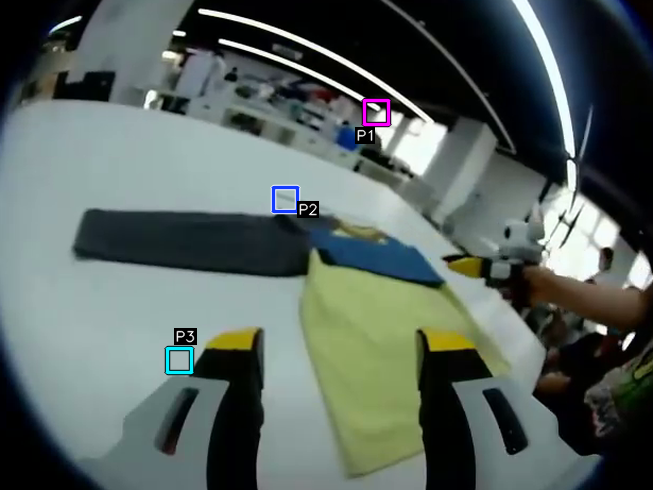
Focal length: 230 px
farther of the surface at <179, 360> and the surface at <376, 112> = the surface at <376, 112>
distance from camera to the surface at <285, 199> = 0.46 m
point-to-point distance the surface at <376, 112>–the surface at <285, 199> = 7.10 m
